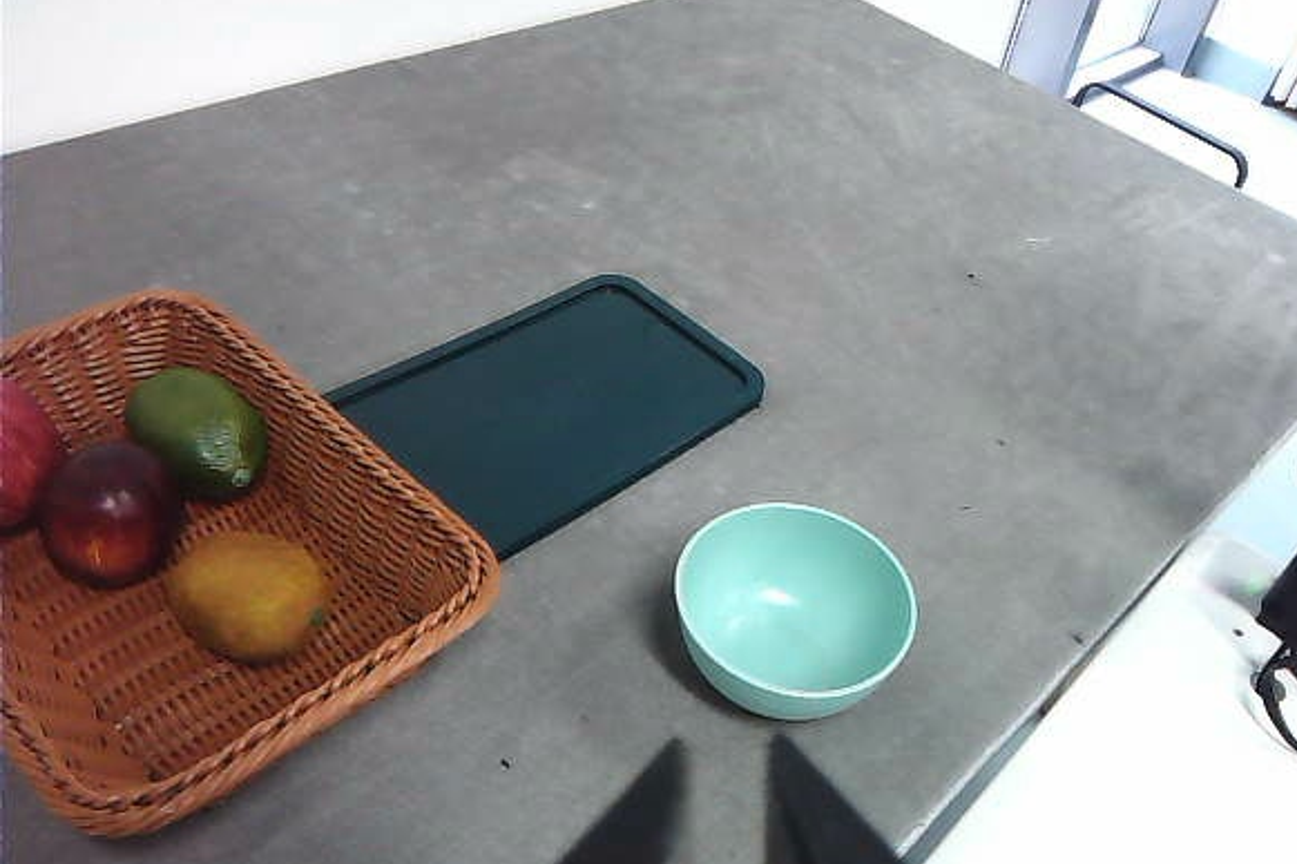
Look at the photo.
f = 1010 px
The span of the green fruit @ (199, 429) along its longest direction is 7.5 cm.
Of the plate and the golden oval fruit, the more distant from the viewpoint is the plate.
The camera is separated from the green fruit @ (199, 429) by 50.0 cm.
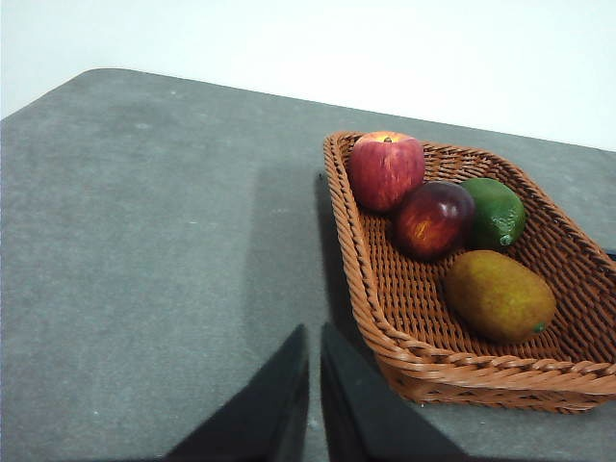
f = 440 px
Of the wicker basket and the dark red-purple fruit @ (433, 218), the more distant from the viewpoint is the dark red-purple fruit.
The camera is separated from the golden oval fruit by 26.7 cm.
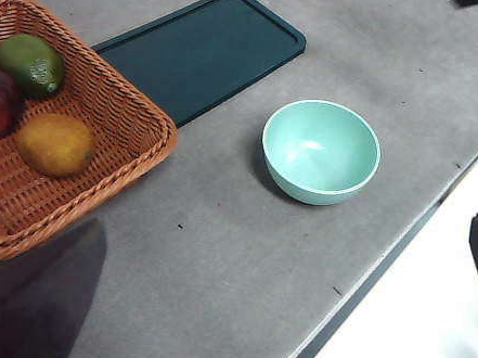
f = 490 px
Of the golden oval fruit and the dark green tray, the more distant from the viewpoint is the dark green tray.
The camera is separated from the wicker basket by 43.4 cm.
